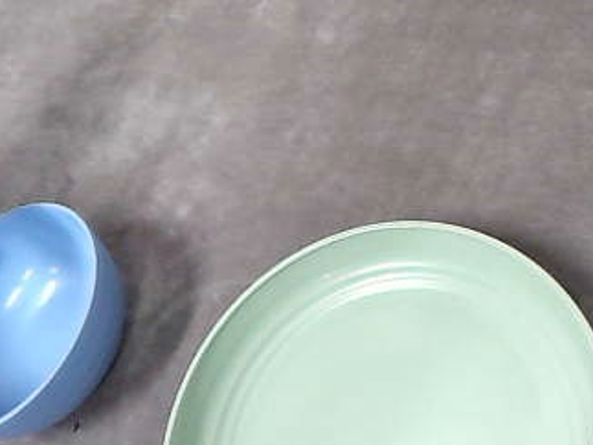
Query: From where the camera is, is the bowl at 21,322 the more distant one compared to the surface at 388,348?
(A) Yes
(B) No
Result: (A)
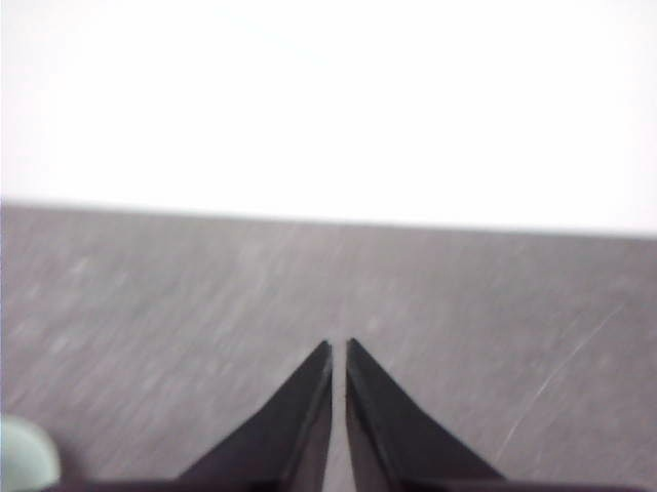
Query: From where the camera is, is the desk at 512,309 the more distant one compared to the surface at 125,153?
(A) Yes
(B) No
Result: (B)
